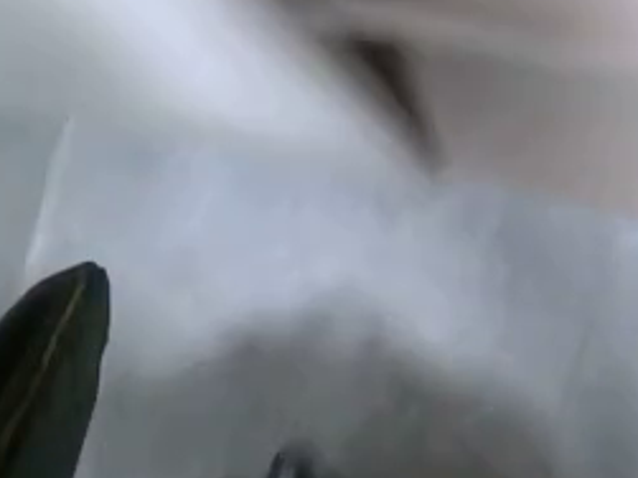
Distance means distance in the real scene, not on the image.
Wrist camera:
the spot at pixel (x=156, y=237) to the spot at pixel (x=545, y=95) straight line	16 inches.
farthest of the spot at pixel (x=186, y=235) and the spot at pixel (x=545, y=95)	The spot at pixel (x=186, y=235).
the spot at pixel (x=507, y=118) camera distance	22 inches.
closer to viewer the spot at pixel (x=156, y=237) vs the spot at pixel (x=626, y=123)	The spot at pixel (x=626, y=123).
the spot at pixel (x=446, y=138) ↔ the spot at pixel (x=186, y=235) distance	12 inches.
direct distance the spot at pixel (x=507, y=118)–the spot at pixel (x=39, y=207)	20 inches.
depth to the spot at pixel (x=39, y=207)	34 inches.
